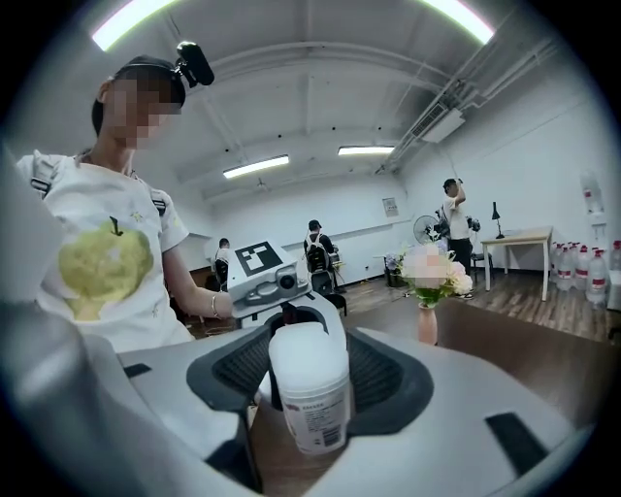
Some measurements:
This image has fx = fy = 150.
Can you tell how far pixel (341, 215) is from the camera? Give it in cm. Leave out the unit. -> 362.1
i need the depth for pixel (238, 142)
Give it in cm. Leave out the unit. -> 209.0
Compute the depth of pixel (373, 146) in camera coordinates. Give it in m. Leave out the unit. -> 2.169
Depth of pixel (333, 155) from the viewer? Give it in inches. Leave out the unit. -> 117.5
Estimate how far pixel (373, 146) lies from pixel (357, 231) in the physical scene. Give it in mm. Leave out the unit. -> 2000
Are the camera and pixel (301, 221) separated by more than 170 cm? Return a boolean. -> True
